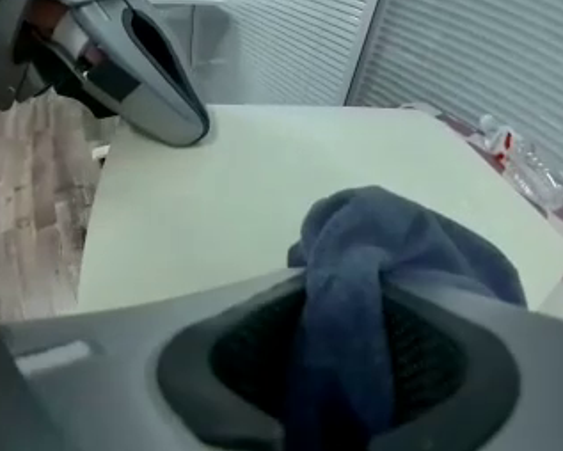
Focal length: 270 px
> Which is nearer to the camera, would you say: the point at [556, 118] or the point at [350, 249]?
The point at [350, 249].
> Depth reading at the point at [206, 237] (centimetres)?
13.6 centimeters.
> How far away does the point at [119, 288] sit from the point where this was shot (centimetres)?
11.3 centimeters.
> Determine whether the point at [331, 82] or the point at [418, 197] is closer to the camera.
The point at [418, 197].
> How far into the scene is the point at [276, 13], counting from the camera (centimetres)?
71.2 centimeters.
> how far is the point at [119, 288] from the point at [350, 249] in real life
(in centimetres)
9.6 centimeters.
